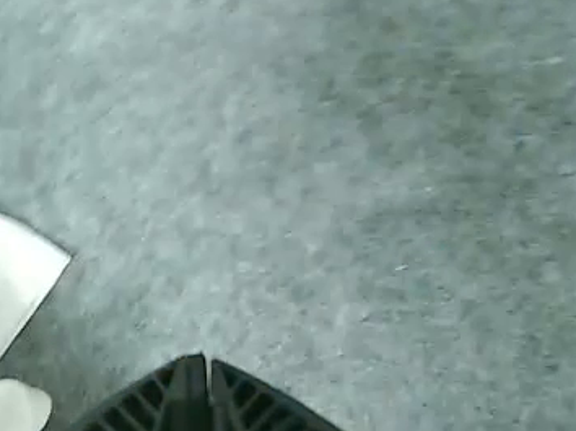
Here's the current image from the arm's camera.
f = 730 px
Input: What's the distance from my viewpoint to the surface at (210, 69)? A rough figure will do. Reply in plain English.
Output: The surface at (210, 69) lies at roughly 27 centimetres from the camera.
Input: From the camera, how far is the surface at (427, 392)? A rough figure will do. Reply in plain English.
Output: The surface at (427, 392) has a depth from the camera of 26 centimetres.
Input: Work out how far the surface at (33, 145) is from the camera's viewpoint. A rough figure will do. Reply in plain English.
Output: In this image, the depth of the surface at (33, 145) is roughly 27 centimetres.
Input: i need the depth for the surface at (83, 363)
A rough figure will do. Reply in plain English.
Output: The camera sees the surface at (83, 363) at a depth of 27 centimetres.
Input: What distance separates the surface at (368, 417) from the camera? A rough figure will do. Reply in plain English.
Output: Measured from the camera, the surface at (368, 417) is 26 centimetres away.
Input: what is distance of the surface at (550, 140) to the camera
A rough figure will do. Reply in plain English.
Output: The surface at (550, 140) is at a depth of 26 centimetres.
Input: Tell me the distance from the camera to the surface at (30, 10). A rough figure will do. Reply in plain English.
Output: The picture puts the surface at (30, 10) at a depth of 27 centimetres.
